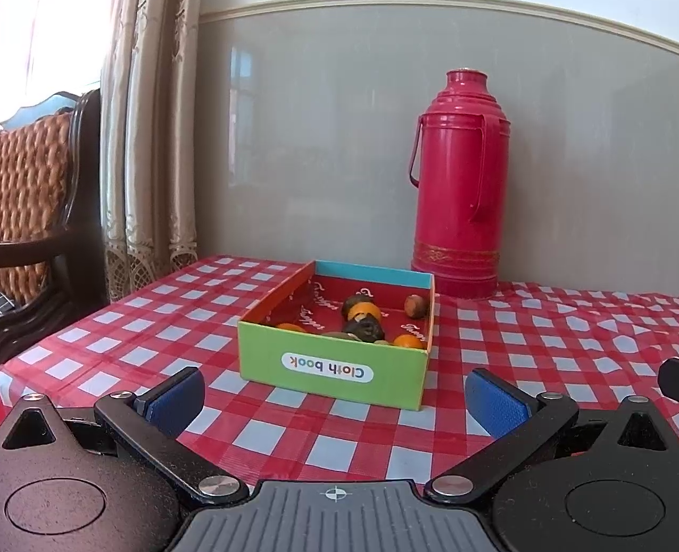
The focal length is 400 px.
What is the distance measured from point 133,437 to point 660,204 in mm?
899

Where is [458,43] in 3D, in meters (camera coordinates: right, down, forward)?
(0.227, -0.441, 0.638)

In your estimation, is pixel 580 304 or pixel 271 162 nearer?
pixel 580 304

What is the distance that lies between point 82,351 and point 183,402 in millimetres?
342

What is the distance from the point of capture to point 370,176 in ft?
2.437

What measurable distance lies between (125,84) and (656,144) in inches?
42.51

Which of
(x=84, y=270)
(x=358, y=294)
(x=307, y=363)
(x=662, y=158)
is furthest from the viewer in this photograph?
(x=84, y=270)

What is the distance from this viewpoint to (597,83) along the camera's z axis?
1.924 ft

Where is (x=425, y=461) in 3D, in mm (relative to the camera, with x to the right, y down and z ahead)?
(62, 132, 258)

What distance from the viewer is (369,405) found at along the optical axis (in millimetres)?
327

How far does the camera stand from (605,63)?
0.570 m

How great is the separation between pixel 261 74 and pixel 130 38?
0.976ft

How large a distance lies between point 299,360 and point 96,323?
0.297 metres

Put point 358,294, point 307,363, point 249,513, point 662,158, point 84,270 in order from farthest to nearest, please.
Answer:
point 84,270
point 662,158
point 358,294
point 307,363
point 249,513

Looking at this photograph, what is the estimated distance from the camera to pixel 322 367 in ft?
1.067

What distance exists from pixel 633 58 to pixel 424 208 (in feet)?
1.884

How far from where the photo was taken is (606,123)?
0.603 meters

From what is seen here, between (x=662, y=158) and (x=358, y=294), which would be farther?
(x=662, y=158)

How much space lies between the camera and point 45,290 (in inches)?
27.86

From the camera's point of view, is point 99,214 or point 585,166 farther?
point 99,214

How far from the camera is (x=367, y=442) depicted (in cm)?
27.8

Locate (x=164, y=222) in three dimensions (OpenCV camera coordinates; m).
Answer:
(-0.368, -0.112, 0.774)

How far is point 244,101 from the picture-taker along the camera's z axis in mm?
763
